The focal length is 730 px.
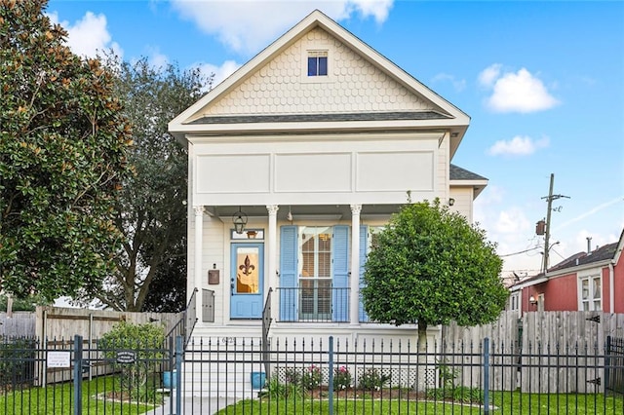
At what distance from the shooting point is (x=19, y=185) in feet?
40.6

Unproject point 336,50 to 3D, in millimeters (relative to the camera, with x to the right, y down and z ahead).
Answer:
(600, -3799, 17641)

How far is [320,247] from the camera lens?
17859 mm

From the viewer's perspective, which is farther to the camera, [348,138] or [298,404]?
[348,138]

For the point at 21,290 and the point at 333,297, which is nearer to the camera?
the point at 21,290

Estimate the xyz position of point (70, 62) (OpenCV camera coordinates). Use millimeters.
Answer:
(-4445, -2667, 13469)

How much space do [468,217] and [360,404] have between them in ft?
26.0

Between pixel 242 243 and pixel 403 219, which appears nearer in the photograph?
pixel 403 219

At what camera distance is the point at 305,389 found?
1395 cm

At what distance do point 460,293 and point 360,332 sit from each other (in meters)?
2.94

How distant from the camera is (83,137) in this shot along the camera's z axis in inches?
537

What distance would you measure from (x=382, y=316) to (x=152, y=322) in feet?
21.0

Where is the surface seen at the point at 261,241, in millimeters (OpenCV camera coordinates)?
(-1235, 827, 17984)

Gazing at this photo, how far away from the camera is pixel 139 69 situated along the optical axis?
23922mm

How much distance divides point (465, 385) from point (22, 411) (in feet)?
28.2

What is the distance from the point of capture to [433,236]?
45.5ft

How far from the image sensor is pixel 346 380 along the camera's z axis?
13.4m

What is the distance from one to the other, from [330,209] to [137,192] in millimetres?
7670

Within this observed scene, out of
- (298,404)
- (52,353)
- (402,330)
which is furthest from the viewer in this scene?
(402,330)

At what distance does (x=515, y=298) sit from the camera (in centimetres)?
3584

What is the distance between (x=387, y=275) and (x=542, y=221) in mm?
22261

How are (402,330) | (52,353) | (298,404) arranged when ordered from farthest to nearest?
(402,330) → (298,404) → (52,353)

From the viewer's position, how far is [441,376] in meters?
14.5
